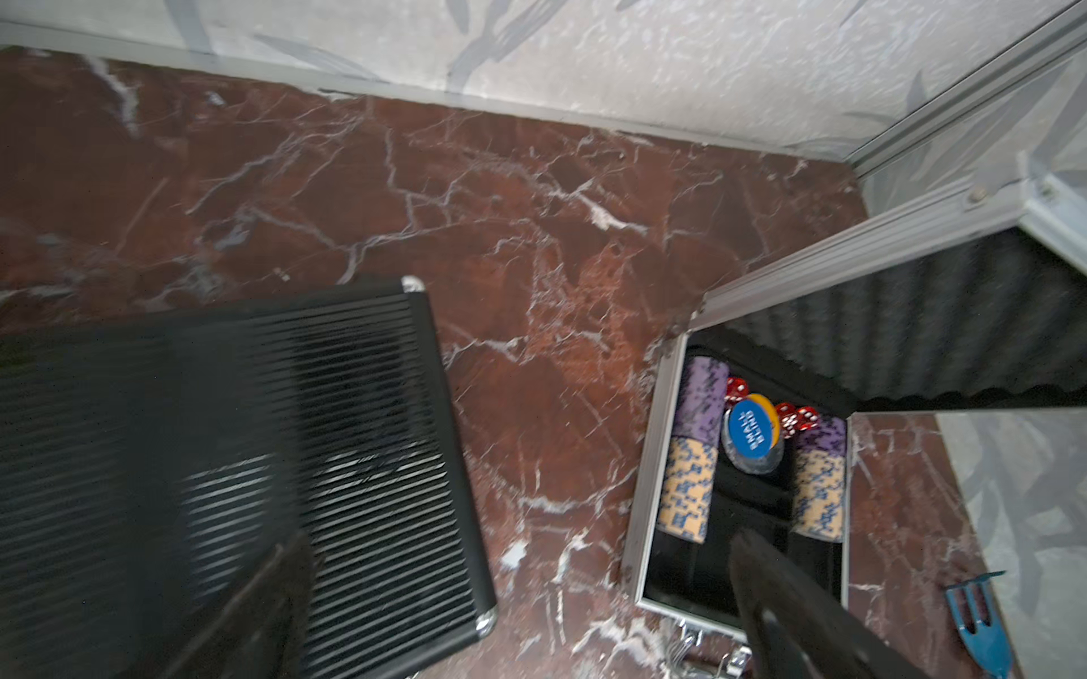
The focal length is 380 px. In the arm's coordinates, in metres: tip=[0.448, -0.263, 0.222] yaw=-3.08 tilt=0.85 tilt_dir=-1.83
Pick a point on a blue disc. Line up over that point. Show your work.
Blue disc: at (748, 433)
Going straight down, the gripper lands at: (461, 509)
Offset right in the image: about 0.258 m
Offset up in the image: about 0.050 m
Image right, in the arm's axes = (cos(yaw), sin(yaw)) = (cos(-3.08), sin(-3.08)) = (-0.998, -0.062)
Image up, in the arm's axes = (-sin(yaw), cos(yaw)) = (0.062, -0.998)
Move = offset right * image right + offset up * image up = 0.258 * (-0.998, -0.062) + 0.050 * (0.062, -0.998) = (-0.254, -0.066) m
New position = tip + move = (0.448, -0.263) + (-0.254, -0.066) = (0.194, -0.329) m
Length of the move = sqrt((-0.254)^2 + (-0.066)^2) = 0.262 m
Lined up already (within 0.02 m)? 0.262 >= 0.02, so no
